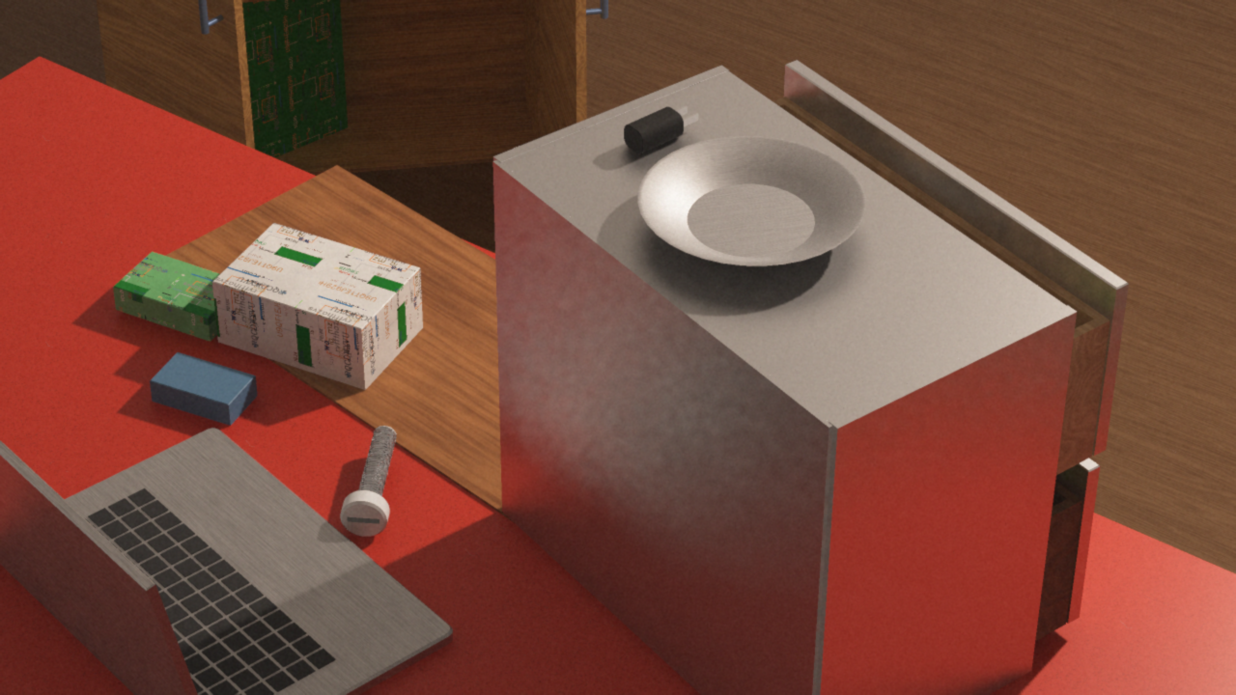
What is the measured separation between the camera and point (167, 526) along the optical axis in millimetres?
2328

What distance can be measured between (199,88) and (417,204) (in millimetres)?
419

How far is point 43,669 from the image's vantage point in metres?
2.22

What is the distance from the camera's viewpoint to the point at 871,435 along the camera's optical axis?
193.2 cm

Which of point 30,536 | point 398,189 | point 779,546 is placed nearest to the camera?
point 779,546

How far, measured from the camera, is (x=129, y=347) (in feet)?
8.32

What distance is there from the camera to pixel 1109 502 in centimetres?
377.8

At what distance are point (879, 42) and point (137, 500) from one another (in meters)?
2.54

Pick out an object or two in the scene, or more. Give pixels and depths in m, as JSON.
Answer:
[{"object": "laptop", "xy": [213, 576], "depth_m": 2.282}, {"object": "plug", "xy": [657, 128], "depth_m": 2.155}]

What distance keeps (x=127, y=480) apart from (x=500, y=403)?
326 mm

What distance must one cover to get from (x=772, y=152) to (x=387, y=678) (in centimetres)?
49.4

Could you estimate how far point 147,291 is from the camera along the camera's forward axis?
2551 mm

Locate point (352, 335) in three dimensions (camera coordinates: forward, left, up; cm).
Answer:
(245.3, 22.4, 1.0)

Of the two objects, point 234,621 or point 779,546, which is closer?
point 779,546

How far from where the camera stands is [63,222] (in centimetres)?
268.5

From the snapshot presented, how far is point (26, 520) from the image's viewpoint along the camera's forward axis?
7.051ft

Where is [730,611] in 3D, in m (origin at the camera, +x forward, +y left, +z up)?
(2.108, -0.082, -0.192)
